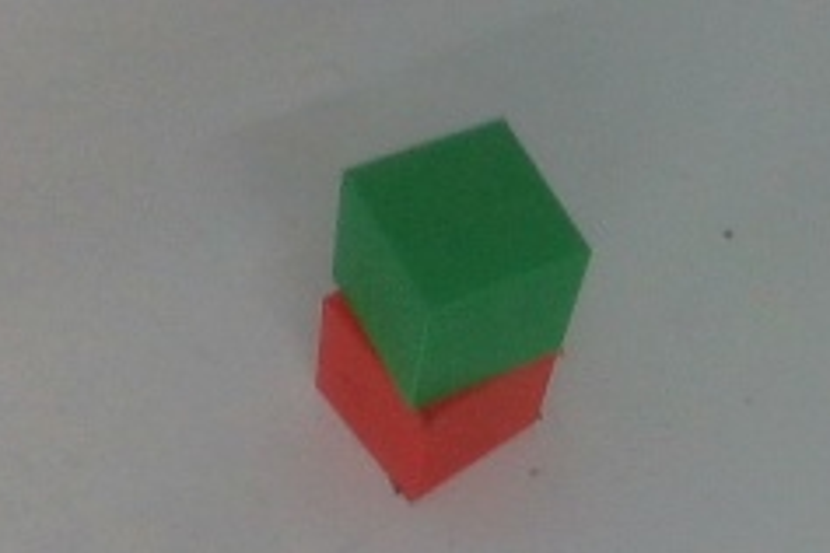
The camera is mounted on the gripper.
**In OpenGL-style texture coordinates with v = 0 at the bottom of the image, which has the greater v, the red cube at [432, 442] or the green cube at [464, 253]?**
The green cube.

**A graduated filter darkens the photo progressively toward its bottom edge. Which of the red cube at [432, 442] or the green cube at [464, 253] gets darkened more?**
The red cube.

